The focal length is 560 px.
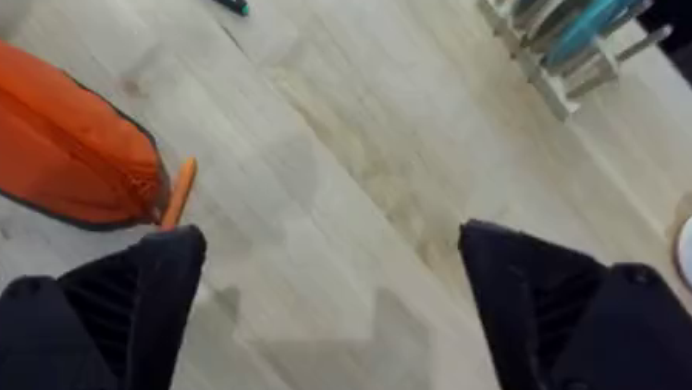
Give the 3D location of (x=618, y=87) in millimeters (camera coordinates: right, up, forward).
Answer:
(246, 98, 518)

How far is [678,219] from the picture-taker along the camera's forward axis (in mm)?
509

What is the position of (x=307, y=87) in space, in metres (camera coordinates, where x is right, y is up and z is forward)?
(-0.030, 0.084, 0.440)

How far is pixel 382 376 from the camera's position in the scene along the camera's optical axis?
0.415 meters

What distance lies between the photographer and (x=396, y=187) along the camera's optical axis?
44.4 cm

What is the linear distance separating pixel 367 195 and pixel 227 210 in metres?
0.108

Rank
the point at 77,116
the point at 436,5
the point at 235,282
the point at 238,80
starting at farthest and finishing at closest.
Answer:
1. the point at 436,5
2. the point at 238,80
3. the point at 235,282
4. the point at 77,116

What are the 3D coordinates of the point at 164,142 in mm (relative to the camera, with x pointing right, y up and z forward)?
(-132, 38, 404)

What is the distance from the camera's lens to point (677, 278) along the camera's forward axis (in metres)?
0.497

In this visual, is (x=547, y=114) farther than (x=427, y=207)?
Yes

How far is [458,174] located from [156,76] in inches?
9.69

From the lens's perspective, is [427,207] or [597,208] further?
[597,208]

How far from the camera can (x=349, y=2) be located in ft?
1.521

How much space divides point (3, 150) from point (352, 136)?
0.779 feet

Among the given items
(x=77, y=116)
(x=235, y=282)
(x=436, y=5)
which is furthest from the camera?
(x=436, y=5)

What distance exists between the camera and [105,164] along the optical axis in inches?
12.42

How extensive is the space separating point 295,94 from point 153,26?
0.117 meters

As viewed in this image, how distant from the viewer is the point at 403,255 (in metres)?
0.436

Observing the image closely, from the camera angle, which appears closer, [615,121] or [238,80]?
[238,80]

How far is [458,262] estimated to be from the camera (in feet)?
1.464

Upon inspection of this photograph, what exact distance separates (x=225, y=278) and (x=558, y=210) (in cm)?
27.9

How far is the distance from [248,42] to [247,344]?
8.95 inches

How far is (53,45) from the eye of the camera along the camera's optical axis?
397 millimetres
